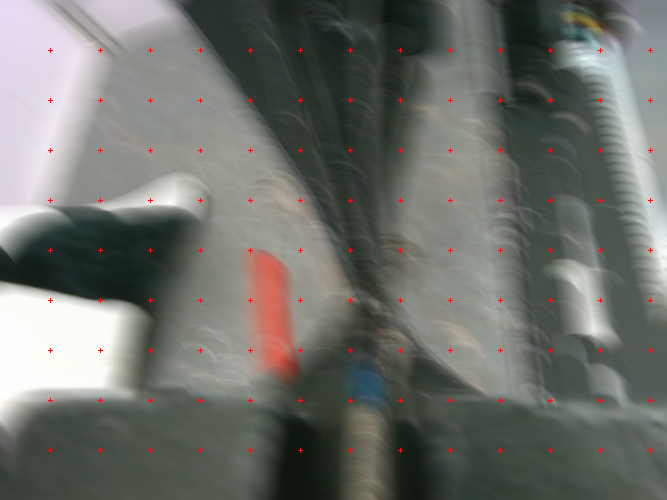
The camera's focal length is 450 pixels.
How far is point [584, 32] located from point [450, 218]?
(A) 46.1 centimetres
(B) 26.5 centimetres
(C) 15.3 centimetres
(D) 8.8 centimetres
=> B
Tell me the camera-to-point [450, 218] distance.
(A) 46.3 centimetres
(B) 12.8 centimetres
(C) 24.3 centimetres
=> A
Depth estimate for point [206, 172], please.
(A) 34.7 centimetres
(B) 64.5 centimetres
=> B
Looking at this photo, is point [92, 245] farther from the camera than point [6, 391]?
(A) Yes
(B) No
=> A
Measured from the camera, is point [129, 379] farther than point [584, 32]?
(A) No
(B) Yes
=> B
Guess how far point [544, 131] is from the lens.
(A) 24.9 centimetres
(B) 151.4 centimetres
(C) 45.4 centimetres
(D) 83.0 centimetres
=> C
